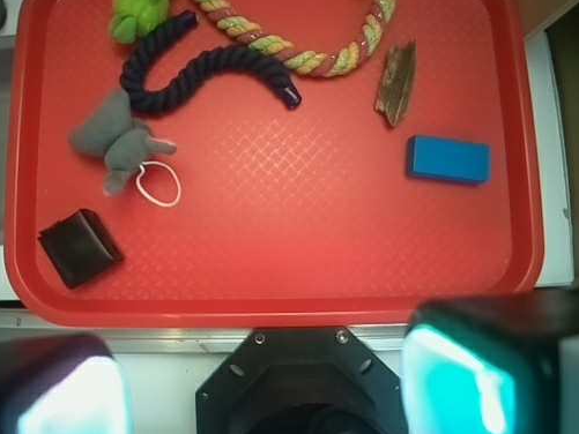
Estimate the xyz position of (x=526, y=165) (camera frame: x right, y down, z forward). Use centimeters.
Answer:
(18.4, -4.0, 29.6)

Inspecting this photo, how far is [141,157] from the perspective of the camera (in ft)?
0.824

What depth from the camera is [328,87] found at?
30.1 centimetres

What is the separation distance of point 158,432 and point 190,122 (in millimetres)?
236

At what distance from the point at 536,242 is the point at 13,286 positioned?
398 mm

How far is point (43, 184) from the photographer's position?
0.281m

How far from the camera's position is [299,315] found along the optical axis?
0.277 m

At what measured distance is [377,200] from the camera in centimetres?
29.8

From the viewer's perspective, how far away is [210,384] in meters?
0.267

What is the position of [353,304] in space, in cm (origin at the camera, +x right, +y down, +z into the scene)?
(4.7, 6.5, 28.5)

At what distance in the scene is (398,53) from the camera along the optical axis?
295 millimetres

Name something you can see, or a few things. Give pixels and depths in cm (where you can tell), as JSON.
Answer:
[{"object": "tray", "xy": [265, 307], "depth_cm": 28.0}, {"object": "multicolored rope", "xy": [277, 50]}, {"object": "navy rope", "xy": [207, 68]}]

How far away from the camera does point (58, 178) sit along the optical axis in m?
0.282

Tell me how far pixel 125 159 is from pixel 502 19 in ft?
1.039

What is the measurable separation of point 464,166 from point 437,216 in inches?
1.67
